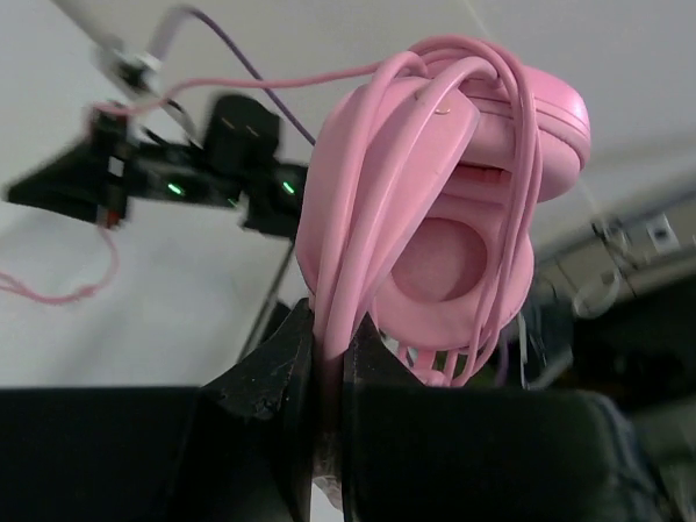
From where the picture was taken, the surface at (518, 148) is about 15 cm away.
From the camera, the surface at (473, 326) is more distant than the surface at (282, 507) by 13 cm.
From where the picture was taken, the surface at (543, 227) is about 89 cm away.
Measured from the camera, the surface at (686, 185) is 76 cm away.
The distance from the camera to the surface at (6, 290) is 54 cm.
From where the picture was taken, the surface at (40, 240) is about 60 cm away.
